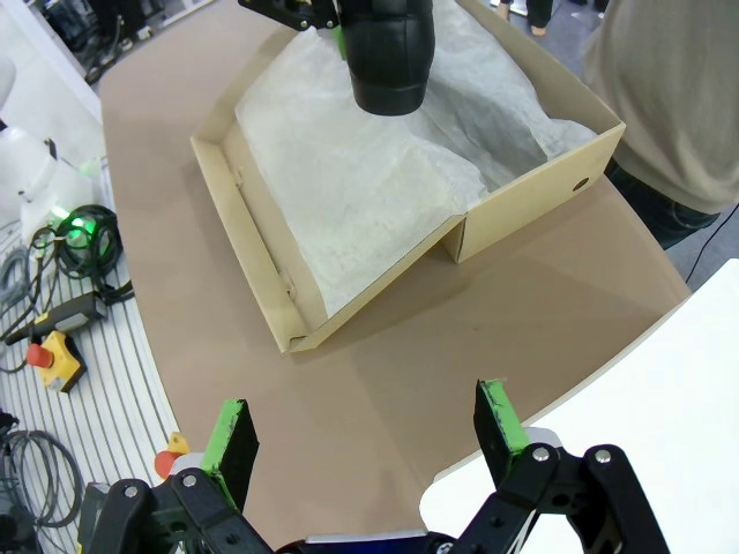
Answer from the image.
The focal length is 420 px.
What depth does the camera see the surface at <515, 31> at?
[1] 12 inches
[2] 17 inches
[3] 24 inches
[2]
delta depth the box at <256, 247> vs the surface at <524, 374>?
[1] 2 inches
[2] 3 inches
[2]
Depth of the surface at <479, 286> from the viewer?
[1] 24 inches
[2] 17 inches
[2]
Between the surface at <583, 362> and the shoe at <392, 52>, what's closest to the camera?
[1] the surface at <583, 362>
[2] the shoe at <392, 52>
[2]
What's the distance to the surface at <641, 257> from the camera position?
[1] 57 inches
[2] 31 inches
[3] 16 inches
[3]
